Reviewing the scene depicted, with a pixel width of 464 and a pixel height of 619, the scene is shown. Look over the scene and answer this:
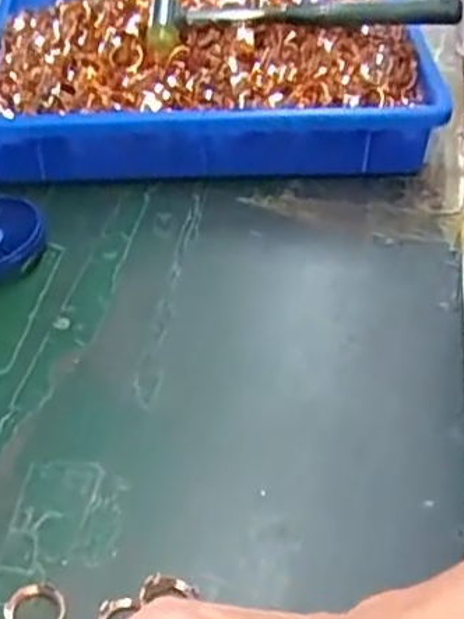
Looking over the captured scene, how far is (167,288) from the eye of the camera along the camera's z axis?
0.546 m

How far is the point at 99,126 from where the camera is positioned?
1.910 feet

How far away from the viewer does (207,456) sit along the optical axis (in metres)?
0.443

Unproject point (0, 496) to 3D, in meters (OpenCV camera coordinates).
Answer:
(-0.124, 0.100, 0.422)

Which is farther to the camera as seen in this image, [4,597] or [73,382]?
[73,382]

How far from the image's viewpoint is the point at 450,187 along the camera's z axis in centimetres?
62.5

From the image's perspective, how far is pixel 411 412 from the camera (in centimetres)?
46.6

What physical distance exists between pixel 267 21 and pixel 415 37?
0.384ft

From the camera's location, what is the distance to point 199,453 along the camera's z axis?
1.459ft

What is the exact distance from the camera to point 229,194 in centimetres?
61.9

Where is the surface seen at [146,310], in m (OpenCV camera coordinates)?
(-0.057, 0.001, 0.531)

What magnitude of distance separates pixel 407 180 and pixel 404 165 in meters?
0.014

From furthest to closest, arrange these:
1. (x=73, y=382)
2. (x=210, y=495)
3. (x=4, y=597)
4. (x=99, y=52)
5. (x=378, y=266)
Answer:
(x=99, y=52) → (x=378, y=266) → (x=73, y=382) → (x=210, y=495) → (x=4, y=597)

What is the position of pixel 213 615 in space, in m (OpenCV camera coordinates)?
(-0.006, 0.090, 0.233)

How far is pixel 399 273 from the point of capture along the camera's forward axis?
55.4 cm

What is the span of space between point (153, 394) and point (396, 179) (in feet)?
0.895

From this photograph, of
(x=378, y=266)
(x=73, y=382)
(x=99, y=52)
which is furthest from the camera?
(x=99, y=52)

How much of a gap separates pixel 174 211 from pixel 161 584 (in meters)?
0.308

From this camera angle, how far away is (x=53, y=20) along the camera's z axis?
2.210 ft

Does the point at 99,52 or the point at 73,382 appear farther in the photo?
the point at 99,52

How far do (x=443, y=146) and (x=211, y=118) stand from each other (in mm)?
202

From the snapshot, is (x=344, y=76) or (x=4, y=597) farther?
(x=344, y=76)

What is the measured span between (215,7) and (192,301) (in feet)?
0.869
